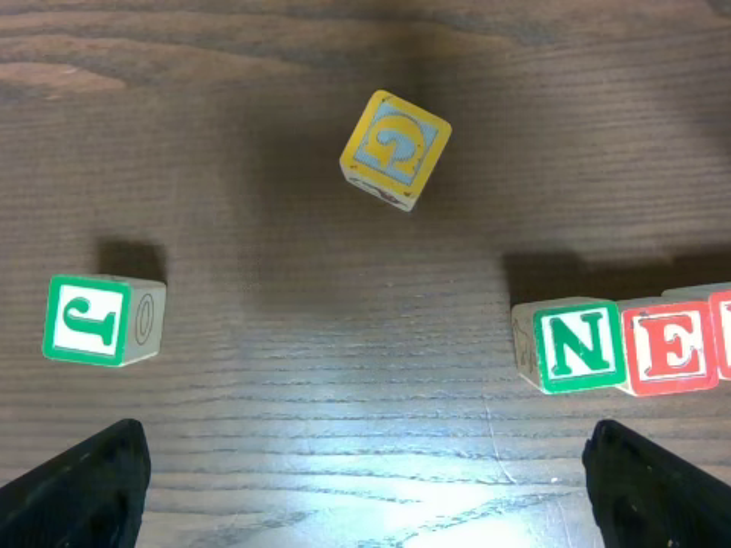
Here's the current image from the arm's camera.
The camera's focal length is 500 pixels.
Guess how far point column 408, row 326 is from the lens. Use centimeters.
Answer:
20.0 centimeters
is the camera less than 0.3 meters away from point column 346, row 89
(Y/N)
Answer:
Y
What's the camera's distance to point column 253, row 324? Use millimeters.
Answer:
203 millimeters
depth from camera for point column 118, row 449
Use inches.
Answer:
3.3 inches
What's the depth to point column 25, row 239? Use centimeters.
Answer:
20.6 centimeters
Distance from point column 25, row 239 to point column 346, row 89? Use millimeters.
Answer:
149 millimeters
